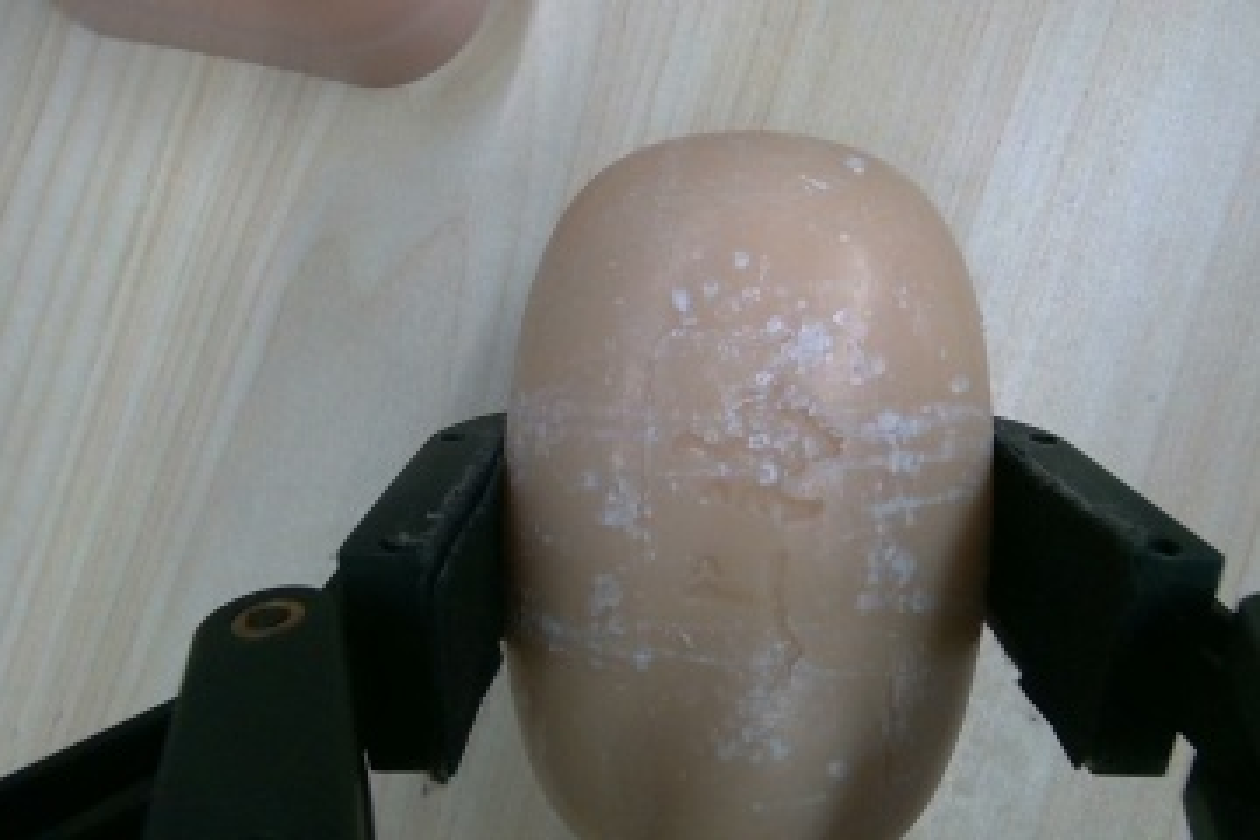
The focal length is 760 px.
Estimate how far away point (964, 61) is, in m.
0.134
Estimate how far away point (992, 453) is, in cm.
8.6
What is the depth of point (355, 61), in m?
0.130
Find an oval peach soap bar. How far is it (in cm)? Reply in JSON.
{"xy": [750, 411], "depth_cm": 7.3}
